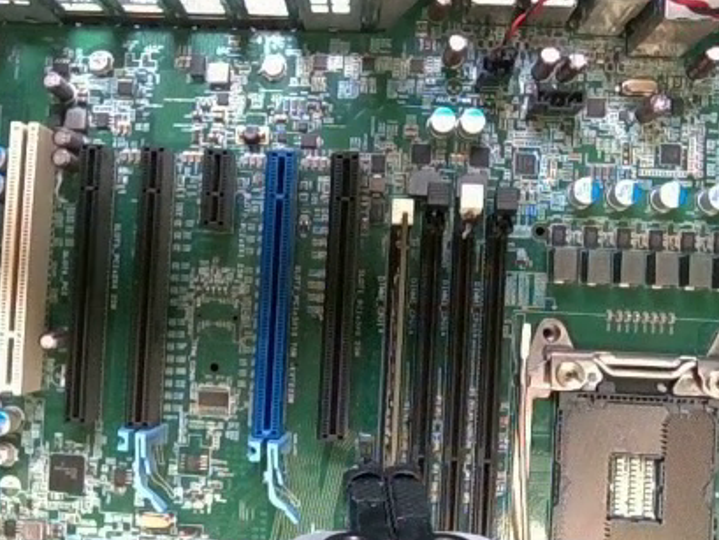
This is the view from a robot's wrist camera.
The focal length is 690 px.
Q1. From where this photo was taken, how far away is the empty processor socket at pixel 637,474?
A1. 21.7 cm

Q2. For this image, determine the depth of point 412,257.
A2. 22.2 cm

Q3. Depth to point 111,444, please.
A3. 22.0 cm

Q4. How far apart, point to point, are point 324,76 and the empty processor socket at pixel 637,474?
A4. 16.1 cm

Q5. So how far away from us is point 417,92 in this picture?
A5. 22.8 cm

